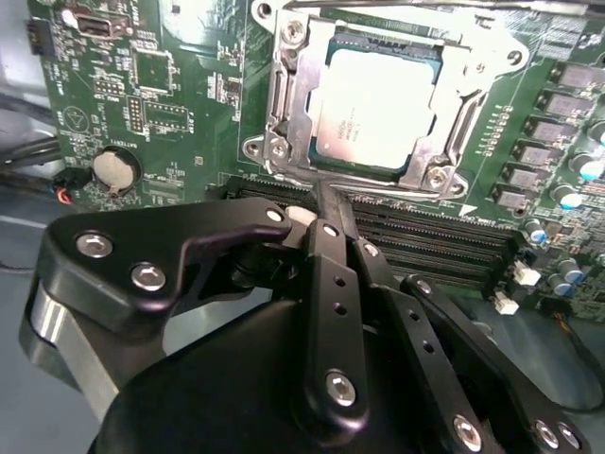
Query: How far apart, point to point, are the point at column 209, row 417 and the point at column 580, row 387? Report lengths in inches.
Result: About 7.4 in
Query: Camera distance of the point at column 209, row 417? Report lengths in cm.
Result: About 5.6 cm
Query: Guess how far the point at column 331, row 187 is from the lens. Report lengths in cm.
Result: About 15.5 cm
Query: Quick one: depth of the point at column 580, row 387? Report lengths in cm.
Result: About 16.9 cm
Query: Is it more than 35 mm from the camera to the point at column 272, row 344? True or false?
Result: True
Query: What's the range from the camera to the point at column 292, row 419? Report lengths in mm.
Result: About 61 mm
